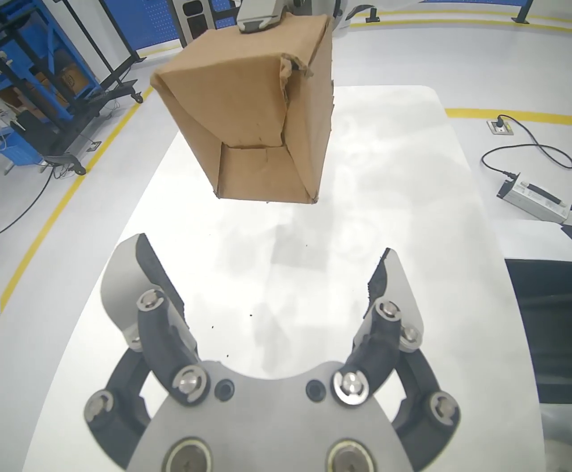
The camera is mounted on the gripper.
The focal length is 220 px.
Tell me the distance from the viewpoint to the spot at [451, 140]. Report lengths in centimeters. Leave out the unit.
37.8
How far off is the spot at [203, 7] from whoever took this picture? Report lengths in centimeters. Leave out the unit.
17.3
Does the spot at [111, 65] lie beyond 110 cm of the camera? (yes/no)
Yes.
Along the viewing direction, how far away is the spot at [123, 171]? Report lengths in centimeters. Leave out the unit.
148.9
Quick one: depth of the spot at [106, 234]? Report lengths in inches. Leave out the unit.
47.9
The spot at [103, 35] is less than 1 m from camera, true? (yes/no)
No.
